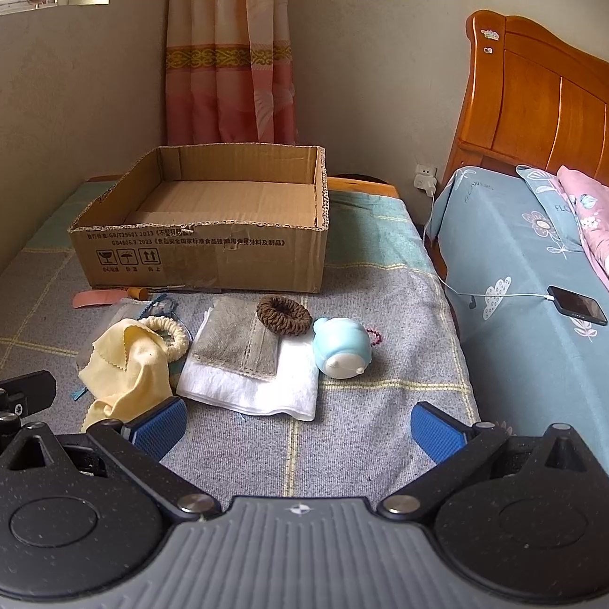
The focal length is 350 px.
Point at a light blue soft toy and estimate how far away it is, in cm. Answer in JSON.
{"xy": [341, 345], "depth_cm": 25.5}
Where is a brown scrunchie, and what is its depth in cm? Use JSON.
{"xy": [278, 314], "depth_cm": 28.9}
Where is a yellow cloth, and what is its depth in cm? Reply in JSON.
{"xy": [125, 373], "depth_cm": 24.7}
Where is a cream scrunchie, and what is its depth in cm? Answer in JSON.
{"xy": [156, 322], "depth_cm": 26.3}
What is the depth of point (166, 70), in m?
0.689
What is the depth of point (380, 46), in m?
0.914
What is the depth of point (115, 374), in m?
0.248
